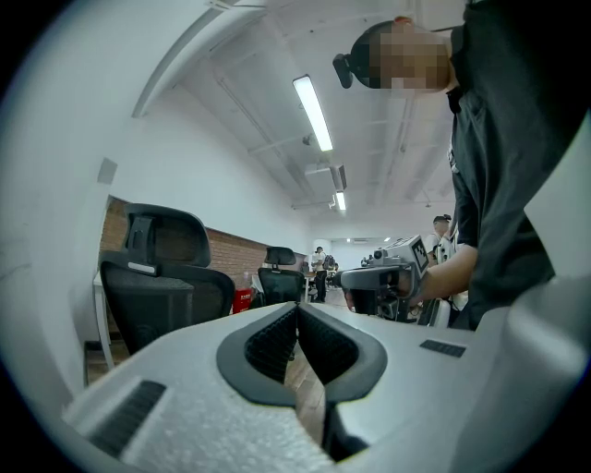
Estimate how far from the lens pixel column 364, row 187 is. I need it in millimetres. About 4114 mm
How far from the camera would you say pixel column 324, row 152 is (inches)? About 109.4 in
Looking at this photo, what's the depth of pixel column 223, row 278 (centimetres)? About 37.1 cm
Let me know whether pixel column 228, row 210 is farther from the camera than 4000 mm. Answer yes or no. No
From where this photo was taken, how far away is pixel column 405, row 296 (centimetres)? About 20.5 cm
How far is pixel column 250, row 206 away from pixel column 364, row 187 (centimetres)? About 352.9 cm
